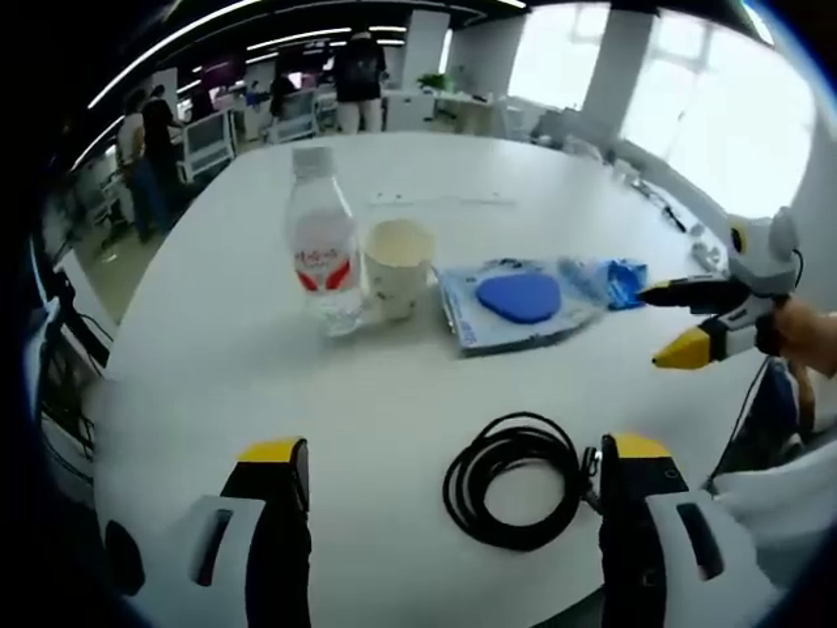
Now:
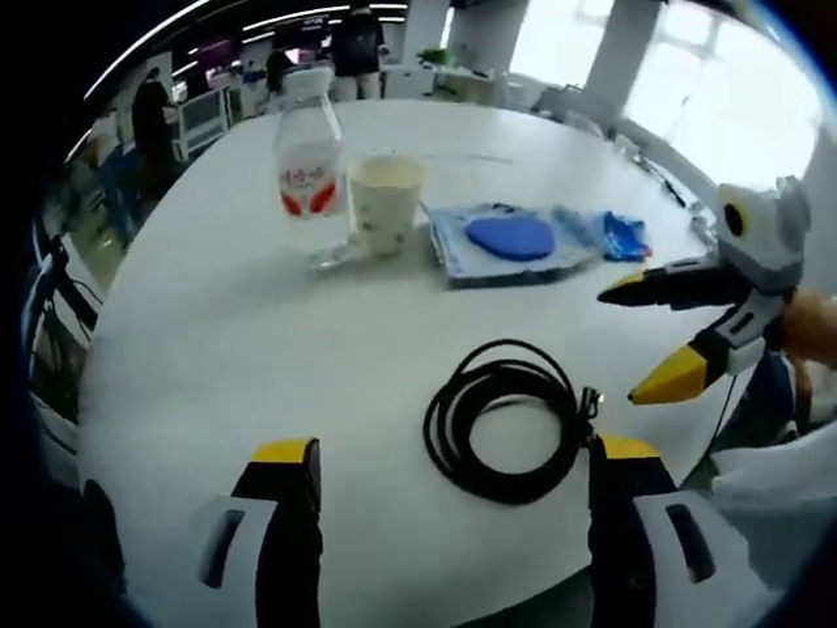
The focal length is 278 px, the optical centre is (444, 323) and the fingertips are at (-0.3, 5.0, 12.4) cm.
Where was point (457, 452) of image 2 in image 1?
[472, 510]
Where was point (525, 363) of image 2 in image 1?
[534, 429]
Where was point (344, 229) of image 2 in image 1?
[358, 297]
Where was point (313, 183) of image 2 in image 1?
[327, 263]
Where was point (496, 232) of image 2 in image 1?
[505, 293]
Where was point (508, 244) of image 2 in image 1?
[517, 306]
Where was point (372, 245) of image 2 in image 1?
[385, 311]
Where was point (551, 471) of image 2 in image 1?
[554, 523]
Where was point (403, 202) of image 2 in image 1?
[415, 274]
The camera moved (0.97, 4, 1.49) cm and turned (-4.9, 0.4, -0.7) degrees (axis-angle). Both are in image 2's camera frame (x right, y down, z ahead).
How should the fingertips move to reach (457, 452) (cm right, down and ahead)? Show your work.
Match in image 1: (472, 510)
Lens distortion: too large to triangulate
Depth by eye ≈ 16.7 cm
Right of the camera ≈ 0.8 cm
Down from the camera ≈ 8.3 cm
From the fingertips = (right, down, depth) − fingertips = (0.8, 8.3, 16.7) − (-0.3, 5.0, 12.4) = (1.1, 3.3, 4.3) cm
Between the fingers? no
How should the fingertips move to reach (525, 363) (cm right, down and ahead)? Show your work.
Match in image 1: (534, 429)
Lens distortion: too large to triangulate
Depth by eye ≈ 20.6 cm
Right of the camera ≈ 6.2 cm
Down from the camera ≈ 3.0 cm
From the fingertips = (right, down, depth) − fingertips = (6.2, 3.0, 20.6) − (-0.3, 5.0, 12.4) = (6.5, -2.0, 8.2) cm
Between the fingers? no
